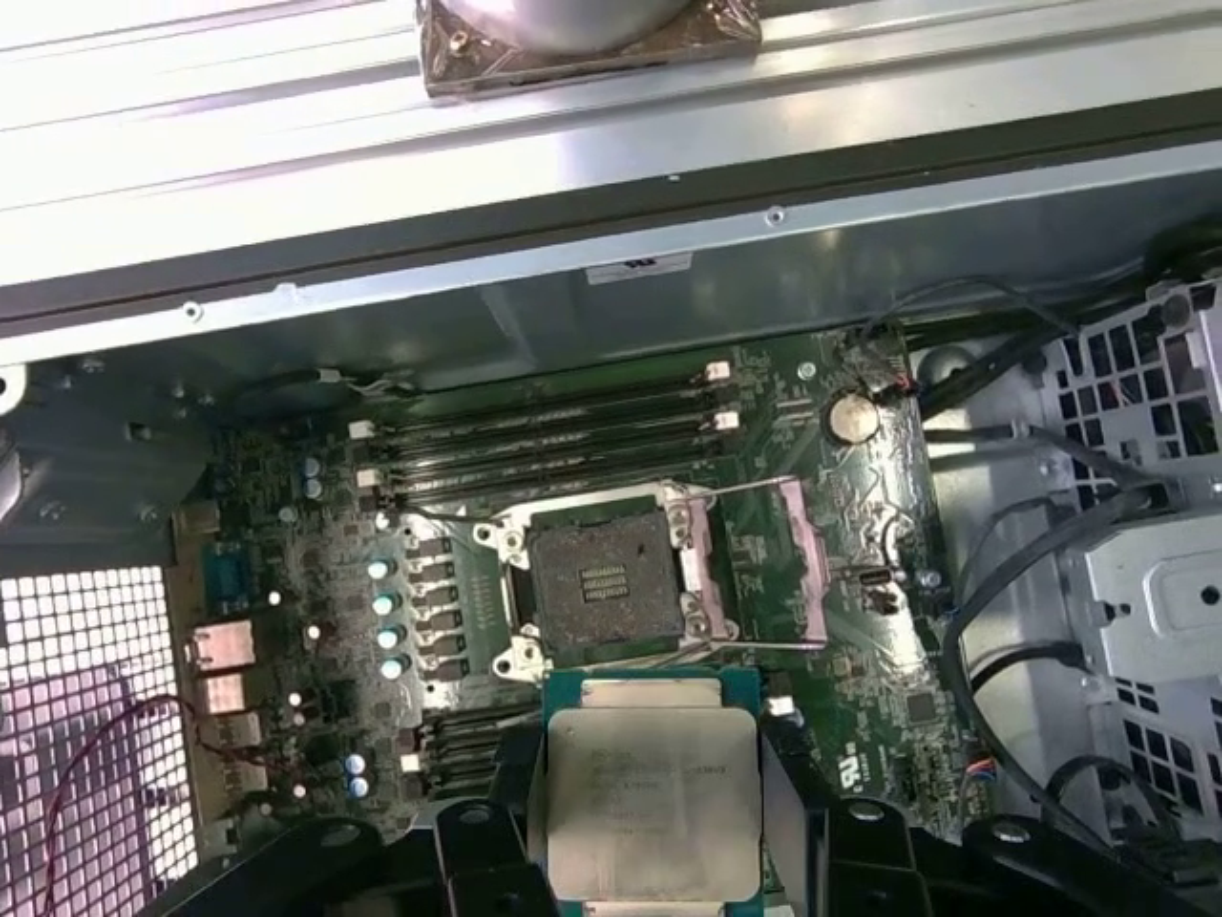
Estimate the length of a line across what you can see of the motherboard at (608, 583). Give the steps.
Actual size ≈ 30.7 cm
Edge pixels: (205, 585), (947, 582)
Apparent size = sqrt((947 - 205)^2 + (585 - 582)^2) = 742 px
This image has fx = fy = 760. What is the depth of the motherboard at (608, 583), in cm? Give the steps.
Depth = focal length * actual size / apparent size = 760 * 30.7 / 742 = 31.4 cm
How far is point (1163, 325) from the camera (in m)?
0.258
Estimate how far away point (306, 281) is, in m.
0.176
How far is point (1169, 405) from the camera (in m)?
0.262
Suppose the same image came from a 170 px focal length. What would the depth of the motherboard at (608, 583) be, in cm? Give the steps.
Depth = focal length * actual size / apparent size = 170 * 30.7 / 742 = 7.0 cm
